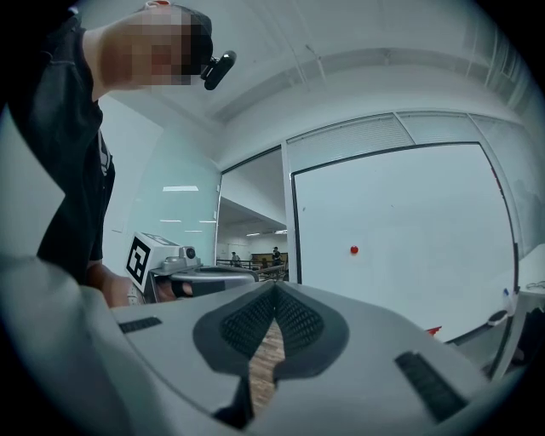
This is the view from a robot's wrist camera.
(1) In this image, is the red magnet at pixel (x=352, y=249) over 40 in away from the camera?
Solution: No
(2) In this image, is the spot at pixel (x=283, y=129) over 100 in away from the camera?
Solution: No
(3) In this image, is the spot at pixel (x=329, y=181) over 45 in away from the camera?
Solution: No
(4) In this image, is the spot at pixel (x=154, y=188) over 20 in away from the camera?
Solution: Yes
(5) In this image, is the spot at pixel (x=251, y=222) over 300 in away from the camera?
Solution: No
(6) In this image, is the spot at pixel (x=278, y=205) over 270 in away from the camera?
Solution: No
